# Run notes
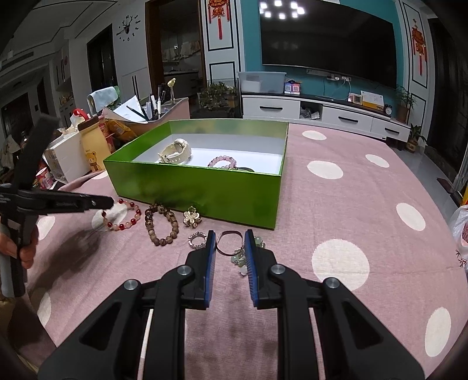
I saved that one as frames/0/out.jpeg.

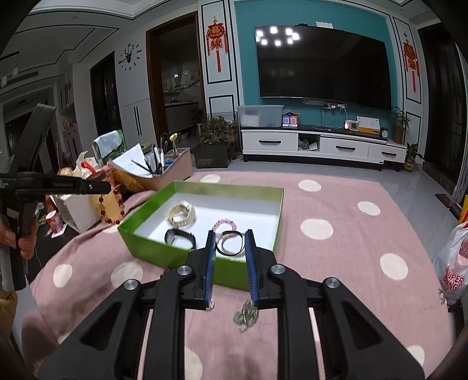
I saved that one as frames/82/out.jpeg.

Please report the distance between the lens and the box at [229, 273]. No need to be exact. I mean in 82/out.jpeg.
about 0.23 meters
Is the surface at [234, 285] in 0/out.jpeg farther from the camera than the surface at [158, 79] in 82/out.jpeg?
no
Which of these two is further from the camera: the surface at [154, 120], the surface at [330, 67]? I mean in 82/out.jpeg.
the surface at [154, 120]
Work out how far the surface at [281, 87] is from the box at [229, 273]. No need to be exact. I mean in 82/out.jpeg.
about 2.07 meters
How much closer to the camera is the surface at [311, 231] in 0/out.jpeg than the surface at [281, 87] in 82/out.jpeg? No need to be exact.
1.56 meters
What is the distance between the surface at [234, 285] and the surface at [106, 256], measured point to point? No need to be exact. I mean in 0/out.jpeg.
about 0.16 meters
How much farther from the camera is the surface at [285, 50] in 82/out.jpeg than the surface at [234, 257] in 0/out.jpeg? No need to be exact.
1.34 meters
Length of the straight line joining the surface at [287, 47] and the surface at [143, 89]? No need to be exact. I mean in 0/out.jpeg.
about 2.14 meters
